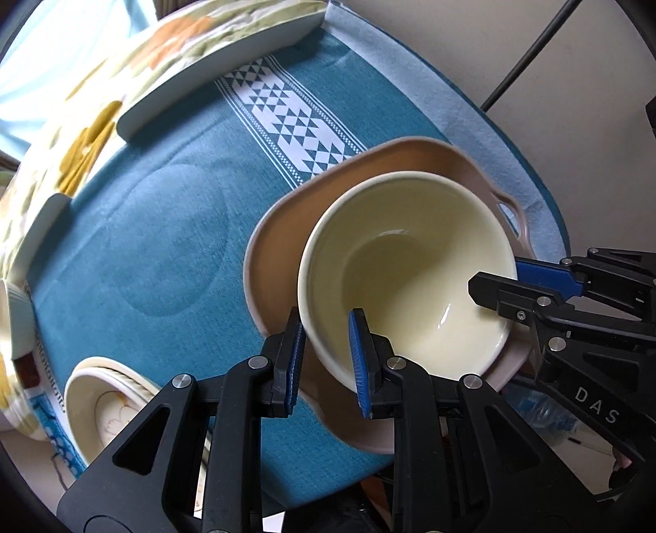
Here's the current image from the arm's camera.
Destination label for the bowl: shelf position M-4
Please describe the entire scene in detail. A round table covered with a blue cloth holds a large cream bowl resting inside a brown, handled container, with a stack of smaller bowls near the lower left edge. Black gripper parts with blue accents extend into the view from the bottom and the right. A patterned fabric with yellow and orange designs lies at the upper left, and a pale floor is visible at the upper right.
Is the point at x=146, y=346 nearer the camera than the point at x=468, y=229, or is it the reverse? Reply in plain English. The point at x=468, y=229 is nearer.
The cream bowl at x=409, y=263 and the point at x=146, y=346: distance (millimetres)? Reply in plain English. Just about 209 millimeters.
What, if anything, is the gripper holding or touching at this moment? The gripper's jaws are at the rim of the large cream bowl, although it is not clear whether they are gripping it.
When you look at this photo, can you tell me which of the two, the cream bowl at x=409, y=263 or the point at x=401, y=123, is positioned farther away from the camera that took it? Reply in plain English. The point at x=401, y=123.
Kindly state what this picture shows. The picture shows black robotic gripper parts positioned over a cream bowl that sits in a brown container on a table with a blue cloth.
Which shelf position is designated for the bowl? The designated shelf position for the bowl is M-4.
